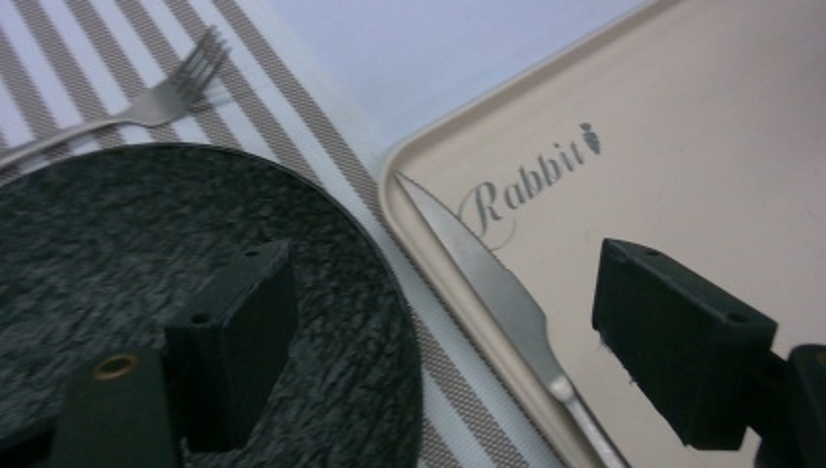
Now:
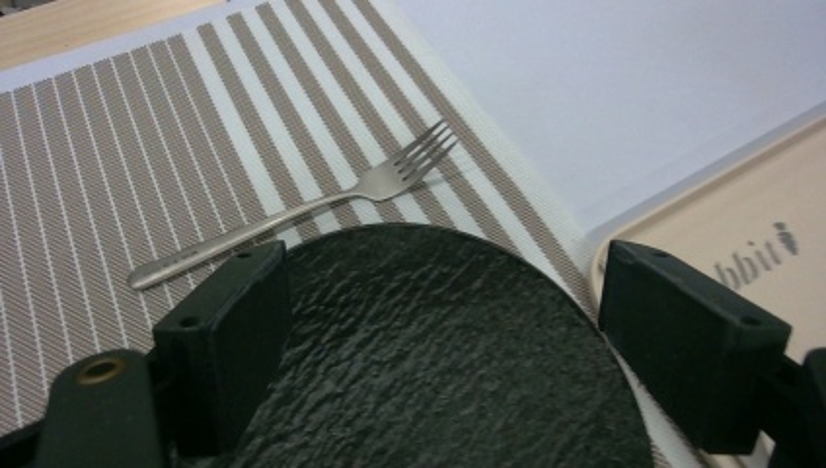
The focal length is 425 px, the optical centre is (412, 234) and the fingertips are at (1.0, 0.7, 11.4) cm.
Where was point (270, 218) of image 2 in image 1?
[15, 151]
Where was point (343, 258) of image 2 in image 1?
[86, 186]
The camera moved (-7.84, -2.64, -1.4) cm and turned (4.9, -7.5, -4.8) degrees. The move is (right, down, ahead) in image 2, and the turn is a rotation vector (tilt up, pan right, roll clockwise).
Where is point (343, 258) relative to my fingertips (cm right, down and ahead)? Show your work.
In image 1: (86, 186)
Lens distortion: small
Corrected for the turn = (86, 186) rotated by (-4.9, 7.5, 4.8) degrees = (172, 203)
Parallax in x = 172 − 343 = -171 px
Pixels from centre = 172 − 412 = -240 px
Depth = (focal length × move right − pixels from centre × move ahead) ÷ parallax = (425 × (-7.84) − (-240) × (-1.4)) ÷ (-171) = (-3332 − 336) ÷ (-171) = -3668 ÷ (-171) = 21.5 cm
Right of the camera = (x − centre x) × depth ÷ focal length = (343 − 412) × 21.5 ÷ 425 = -3.5 cm
Down from the camera = (y − centre y) × depth ÷ focal length = (258 − 234) × 21.5 ÷ 425 = 1.2 cm
From the fingertips = (right, down, depth) − fingertips = (-3.5, 1.2, 21.5) − (1.0, 0.7, 11.4) = (-4.5, 0.5, 10.1) cm
Between the fingers? no
